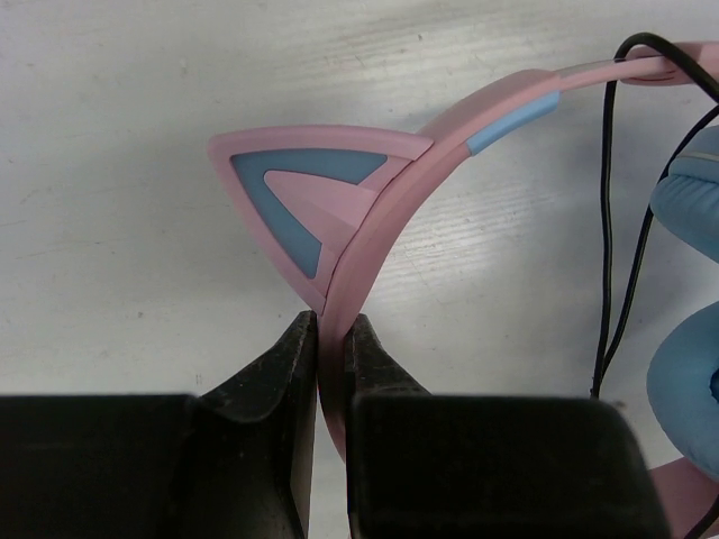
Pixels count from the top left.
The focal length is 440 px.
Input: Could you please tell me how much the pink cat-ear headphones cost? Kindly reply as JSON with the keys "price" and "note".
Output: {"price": null, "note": "I'm sorry, but the price can't be determined from the photo."}
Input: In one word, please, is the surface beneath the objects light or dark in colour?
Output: Light.
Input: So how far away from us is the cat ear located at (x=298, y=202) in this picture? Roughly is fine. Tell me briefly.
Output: The cat ear located at (x=298, y=202) is at a depth of 4 inches.
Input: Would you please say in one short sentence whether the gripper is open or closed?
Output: The gripper is closed around the pink band.
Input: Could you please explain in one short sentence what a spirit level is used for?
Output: A spirit level is used to check whether a surface is perfectly horizontal or vertical.
